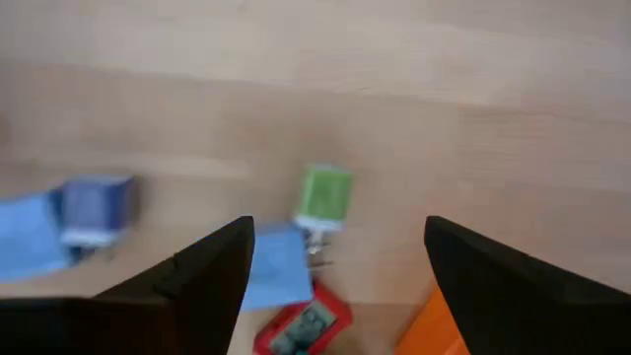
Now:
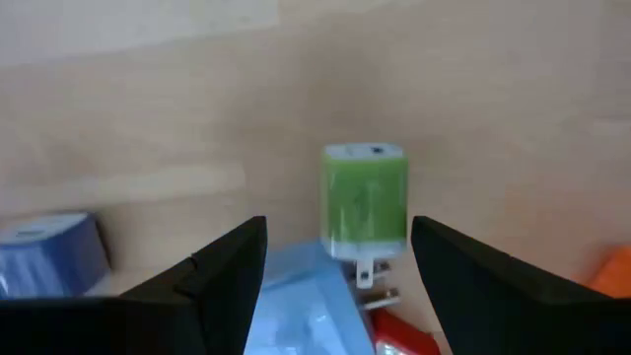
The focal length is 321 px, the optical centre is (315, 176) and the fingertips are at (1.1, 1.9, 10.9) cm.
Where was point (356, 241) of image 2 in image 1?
[316, 217]
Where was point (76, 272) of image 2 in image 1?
[116, 214]
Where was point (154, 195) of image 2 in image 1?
[184, 172]
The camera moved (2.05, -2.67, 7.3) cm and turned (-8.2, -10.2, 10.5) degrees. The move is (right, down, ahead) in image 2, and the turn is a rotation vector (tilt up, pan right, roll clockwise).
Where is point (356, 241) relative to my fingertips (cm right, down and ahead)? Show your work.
Same point in image 1: (316, 217)
Lens distortion: small
Corrected for the turn = (316, 217) rotated by (8.2, 10.2, -10.5) degrees = (377, 165)
Shift in y = 165 - 241 = -76 px
Pixels from centre = 165 - 176 = -11 px
Depth = (focal length · move down - pixels from centre · move ahead) / shift = (321 · (-2.67) - (-11) · 7.3) / (-76) = (-857.07 - (-80.3)) / (-76) = -776.77 / (-76) = 10.2 cm
Right of the camera = (x - centre x) · depth / focal length = (356 - 315) · 10.2 / 321 = 1.3 cm
Down from the camera = (y - centre y) · depth / focal length = (241 - 176) · 10.2 / 321 = 2.1 cm
Offset = (right, down, depth) - fingertips = (1.3, 2.1, 10.2) - (1.1, 1.9, 10.9) = (0.2, 0.2, -0.7) cm
Between the fingers? yes
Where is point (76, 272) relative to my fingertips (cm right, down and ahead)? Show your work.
Same point in image 1: (116, 214)
Lens distortion: small
Corrected for the turn = (116, 214) rotated by (8.2, 10.2, -10.5) degrees = (195, 194)
Shift in x = 195 - 76 = 119 px
Pixels from centre = 195 - 315 = -120 px
Depth = (focal length · move right - pixels from centre · move ahead) / shift = (321 · 2.05 - (-120) · 7.3) / 119 = (658.05 - (-876)) / 119 = 1534.05 / 119 = 12.9 cm
Right of the camera = (x - centre x) · depth / focal length = (76 - 315) · 12.9 / 321 = -9.6 cm
Down from the camera = (y - centre y) · depth / focal length = (272 - 176) · 12.9 / 321 = 3.9 cm
Offset = (right, down, depth) - fingertips = (-9.6, 3.9, 12.9) - (1.1, 1.9, 10.9) = (-10.7, 2.0, 2.0) cm
Between the fingers? no
